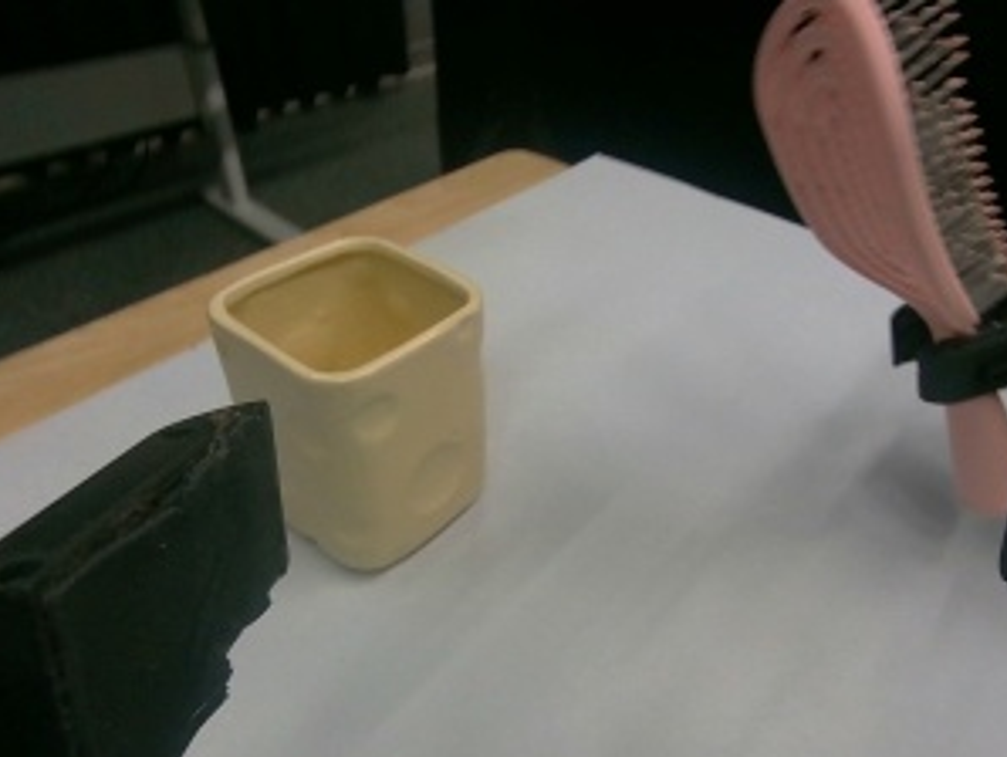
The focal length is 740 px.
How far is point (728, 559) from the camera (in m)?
0.334
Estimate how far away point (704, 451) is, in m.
0.387
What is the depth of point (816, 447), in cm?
39.4
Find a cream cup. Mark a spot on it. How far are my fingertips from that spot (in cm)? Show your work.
Where the fingertips would meet: at (636, 454), depth ≈ 11.4 cm
Cream cup: at (353, 397), depth ≈ 24.6 cm
Ahead = object depth − fingertip depth = 24.6 − 11.4 = 13.2 cm
Right of the fingertips ≈ -8.4 cm
Down from the fingertips ≈ -1.1 cm
Distance = √(ahead² + right² + down²) = √(13.2² + (-8.4)² + (-1.1)²) = 15.7 cm
